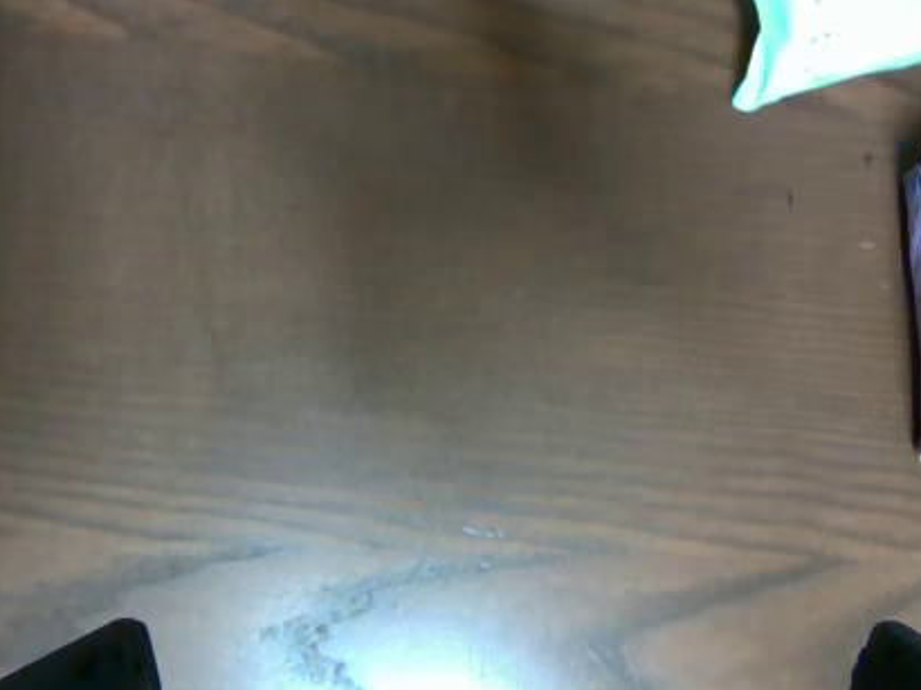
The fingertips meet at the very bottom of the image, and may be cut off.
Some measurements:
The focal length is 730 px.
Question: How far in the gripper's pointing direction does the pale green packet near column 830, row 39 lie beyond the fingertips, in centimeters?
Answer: Around 25.4 centimeters forward.

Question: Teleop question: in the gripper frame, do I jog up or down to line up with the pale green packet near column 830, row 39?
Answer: You'd move up.

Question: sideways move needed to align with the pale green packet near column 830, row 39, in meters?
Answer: From here, 0.131 meters right.

